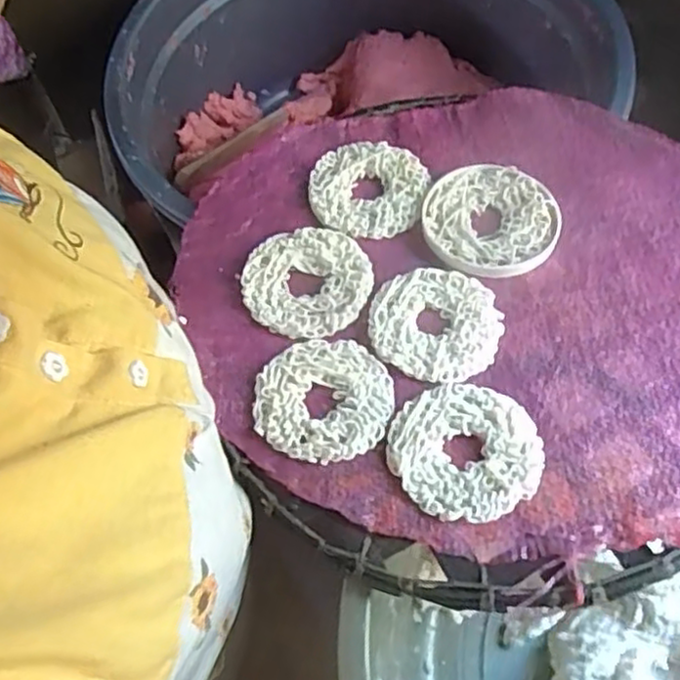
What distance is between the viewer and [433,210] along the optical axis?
1.565 feet

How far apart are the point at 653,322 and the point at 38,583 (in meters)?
0.357

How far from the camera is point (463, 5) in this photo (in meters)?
0.705

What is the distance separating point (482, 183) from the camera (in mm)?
483

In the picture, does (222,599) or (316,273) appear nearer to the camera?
(222,599)

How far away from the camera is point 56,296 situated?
0.308 metres

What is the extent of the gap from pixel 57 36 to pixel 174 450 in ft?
1.718

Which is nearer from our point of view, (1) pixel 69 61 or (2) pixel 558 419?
(2) pixel 558 419

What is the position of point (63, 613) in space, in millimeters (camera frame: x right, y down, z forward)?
(-87, 86, 223)

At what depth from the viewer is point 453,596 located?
35.2cm

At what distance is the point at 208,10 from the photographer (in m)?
0.683

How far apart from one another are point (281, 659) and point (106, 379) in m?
0.312

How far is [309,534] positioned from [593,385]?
0.600 feet

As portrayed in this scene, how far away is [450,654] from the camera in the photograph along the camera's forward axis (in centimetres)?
51.1

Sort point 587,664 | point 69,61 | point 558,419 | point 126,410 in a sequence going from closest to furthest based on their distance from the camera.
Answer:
point 126,410, point 558,419, point 587,664, point 69,61

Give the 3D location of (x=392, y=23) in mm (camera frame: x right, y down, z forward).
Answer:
(54, -327, 739)

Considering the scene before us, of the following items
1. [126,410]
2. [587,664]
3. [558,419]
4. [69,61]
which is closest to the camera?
[126,410]

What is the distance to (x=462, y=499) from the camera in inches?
14.81

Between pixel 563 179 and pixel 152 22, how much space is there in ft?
1.259

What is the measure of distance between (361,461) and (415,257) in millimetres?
144

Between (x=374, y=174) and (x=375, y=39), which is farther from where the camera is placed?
(x=375, y=39)

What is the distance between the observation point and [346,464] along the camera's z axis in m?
0.393

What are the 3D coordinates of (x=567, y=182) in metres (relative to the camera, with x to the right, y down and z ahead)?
(0.154, -0.107, 0.484)
